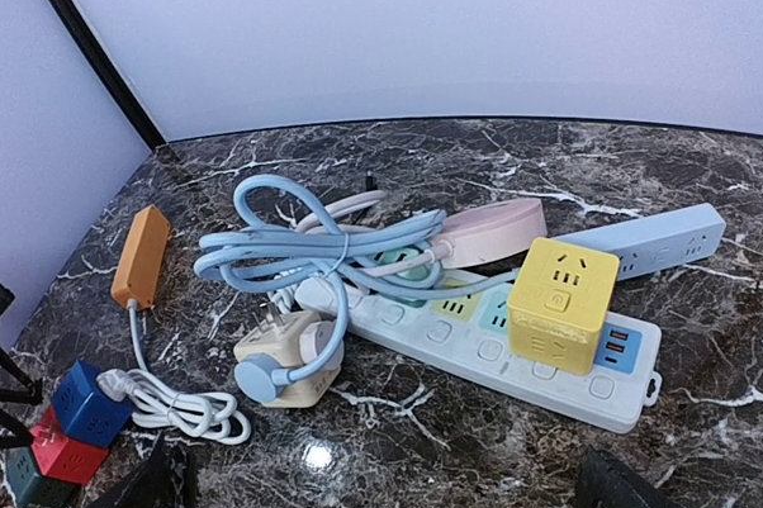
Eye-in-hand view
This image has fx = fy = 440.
**Question:** To close the sideways distance to the blue cube located at (91, 418), should the arm shift left or right as seen by the wrist camera?
**Answer:** left

**Question:** To line up the gripper with the white power strip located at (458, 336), which way, left or right, should the white power strip be moved in the camera's view?
**Answer:** left

**Question:** Sweeping your eyes across this photo in one direction, from which side, right or left, should you start so that the yellow cube plug is seen before the blue cube located at (91, 418)?
**Answer:** right

**Question:** Measuring the gap starting at the white power strip and ending at the gripper, which direction would the ruler point, from the camera's view, right or left?
**Answer:** left

**Question:** Suppose the yellow cube plug is slid to the right in the camera's view while the gripper stays still. Relative to the gripper, is the yellow cube plug moving away from it or toward it?
**Answer:** away from it

**Question:** If the picture were flipped upside down, would the white power strip be below the blue cube located at (91, 418)?
**Answer:** yes

